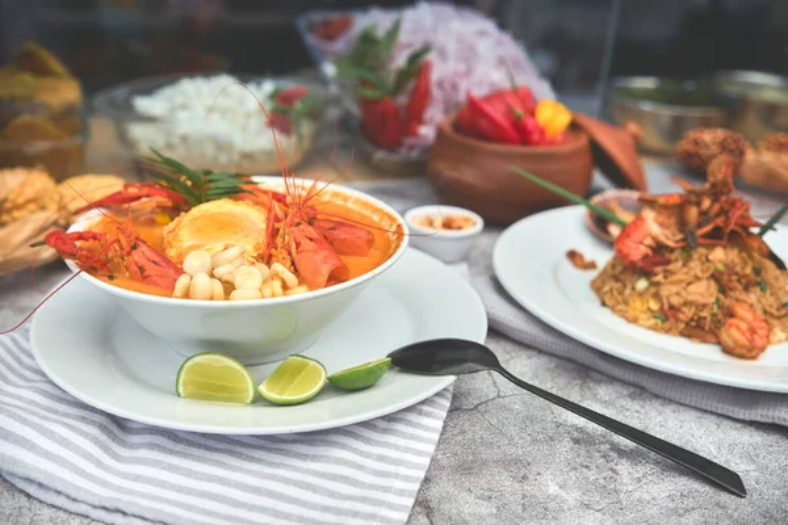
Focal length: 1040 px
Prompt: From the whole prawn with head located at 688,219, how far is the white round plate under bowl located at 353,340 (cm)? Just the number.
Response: 24.8

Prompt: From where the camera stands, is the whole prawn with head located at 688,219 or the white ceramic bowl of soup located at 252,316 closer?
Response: white ceramic bowl of soup

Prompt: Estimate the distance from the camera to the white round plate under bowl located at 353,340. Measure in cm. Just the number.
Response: 64.7

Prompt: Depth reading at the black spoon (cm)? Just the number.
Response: 59.9

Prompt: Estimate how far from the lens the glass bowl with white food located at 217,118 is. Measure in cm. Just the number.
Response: 91.3

